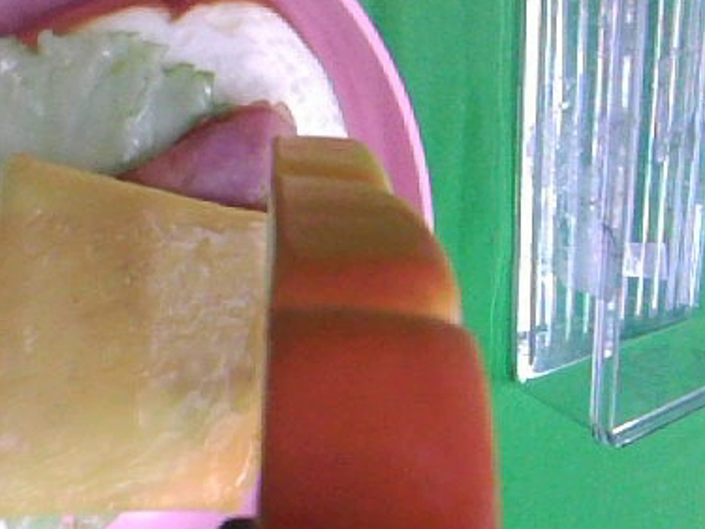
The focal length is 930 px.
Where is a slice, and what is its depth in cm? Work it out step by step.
Position in the image: (106, 379)
Edges: (82, 513), (152, 189)
Size in pixels = sqrt((152 - 82)^2 + (513 - 189)^2) = 331 px
True size: about 8.2 cm
Distance = focal length * true size / size in pixels = 930 * 8.2 / 331 = 23.0 cm
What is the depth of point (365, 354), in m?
0.075
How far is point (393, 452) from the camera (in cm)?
7.1
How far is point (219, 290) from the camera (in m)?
0.228
